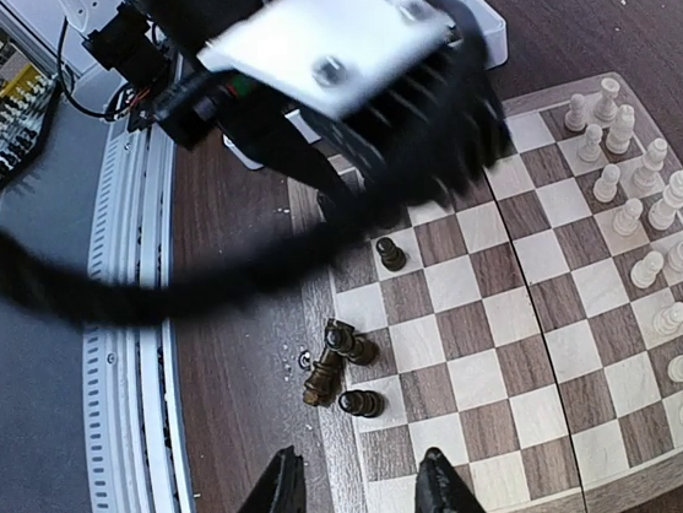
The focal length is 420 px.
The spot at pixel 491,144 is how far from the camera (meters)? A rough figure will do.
0.09 m

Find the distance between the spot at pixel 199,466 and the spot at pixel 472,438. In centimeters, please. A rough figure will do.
21 cm

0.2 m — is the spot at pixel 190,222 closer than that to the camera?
Nope

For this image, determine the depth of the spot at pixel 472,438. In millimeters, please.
210 mm

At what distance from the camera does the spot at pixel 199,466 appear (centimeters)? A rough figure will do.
29 cm

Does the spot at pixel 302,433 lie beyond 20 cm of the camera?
Yep

